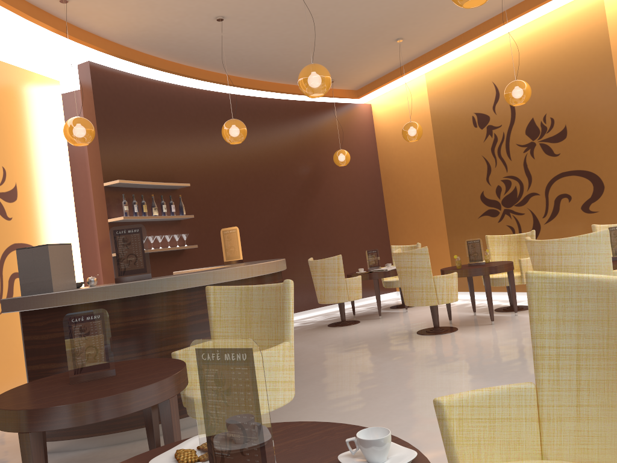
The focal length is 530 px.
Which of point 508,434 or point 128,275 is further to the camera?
point 128,275

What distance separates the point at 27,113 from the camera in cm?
651

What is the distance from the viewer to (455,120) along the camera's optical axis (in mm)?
8718

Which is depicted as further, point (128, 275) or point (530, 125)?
point (530, 125)

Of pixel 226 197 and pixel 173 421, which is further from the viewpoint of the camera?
pixel 226 197

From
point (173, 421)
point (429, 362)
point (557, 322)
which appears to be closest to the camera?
point (557, 322)

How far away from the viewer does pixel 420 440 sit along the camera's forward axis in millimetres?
3054

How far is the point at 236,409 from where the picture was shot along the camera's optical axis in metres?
1.11

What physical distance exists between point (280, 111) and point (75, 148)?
3.42 meters

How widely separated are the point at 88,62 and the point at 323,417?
5236 mm

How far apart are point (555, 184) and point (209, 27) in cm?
501

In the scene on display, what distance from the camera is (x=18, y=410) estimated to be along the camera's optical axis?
2.17m

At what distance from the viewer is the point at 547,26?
284 inches

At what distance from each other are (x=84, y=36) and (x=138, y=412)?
450cm

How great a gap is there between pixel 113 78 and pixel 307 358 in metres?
4.34

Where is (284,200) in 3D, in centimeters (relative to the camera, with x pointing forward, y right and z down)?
(913, -42, -53)

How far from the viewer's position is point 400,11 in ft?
22.4

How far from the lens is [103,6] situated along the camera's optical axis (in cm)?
570

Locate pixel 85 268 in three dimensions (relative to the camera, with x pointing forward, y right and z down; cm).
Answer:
(753, -315, 52)

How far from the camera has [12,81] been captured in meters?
6.37

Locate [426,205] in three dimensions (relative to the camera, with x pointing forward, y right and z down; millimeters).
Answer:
(9465, 2087, -464)

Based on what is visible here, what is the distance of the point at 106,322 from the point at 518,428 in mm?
1926

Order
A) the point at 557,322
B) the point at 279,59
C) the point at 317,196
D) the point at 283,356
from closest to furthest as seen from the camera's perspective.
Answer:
the point at 557,322 → the point at 283,356 → the point at 279,59 → the point at 317,196
